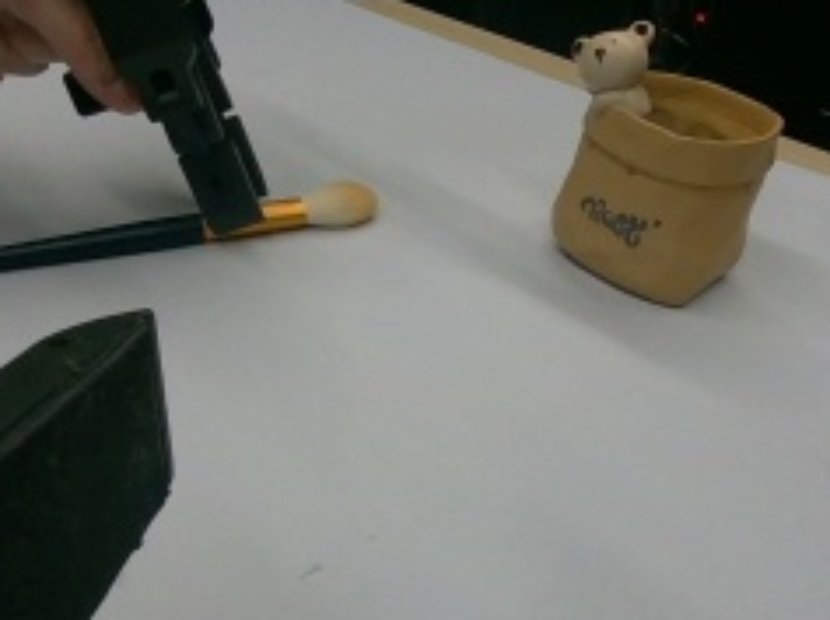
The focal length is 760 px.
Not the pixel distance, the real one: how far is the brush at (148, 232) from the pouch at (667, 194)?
0.216 metres.
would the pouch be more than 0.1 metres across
No.
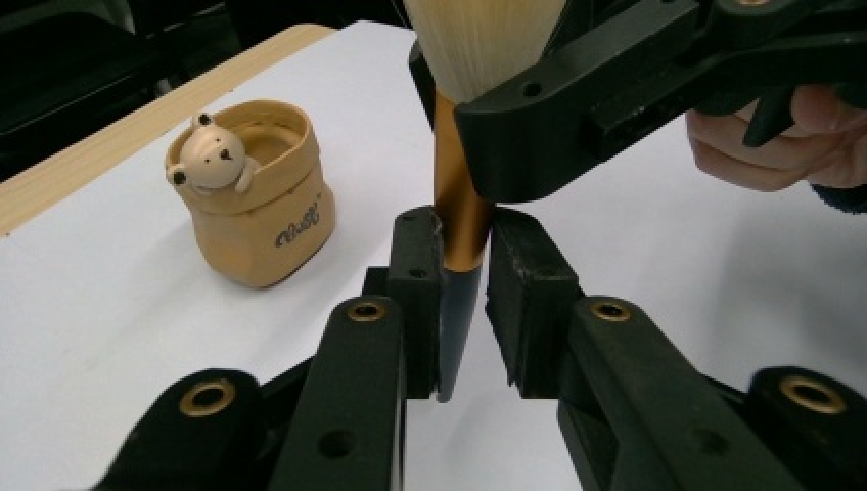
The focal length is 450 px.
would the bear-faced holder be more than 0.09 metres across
No.
